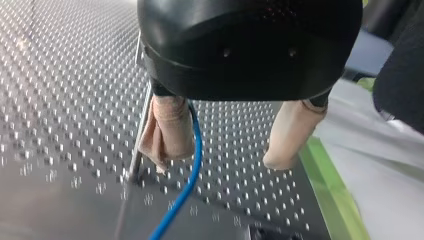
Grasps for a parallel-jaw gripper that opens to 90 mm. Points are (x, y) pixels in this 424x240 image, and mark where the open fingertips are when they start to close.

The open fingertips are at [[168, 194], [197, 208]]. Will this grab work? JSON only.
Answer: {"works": true}

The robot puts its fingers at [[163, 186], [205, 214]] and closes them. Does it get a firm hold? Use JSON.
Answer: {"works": true}

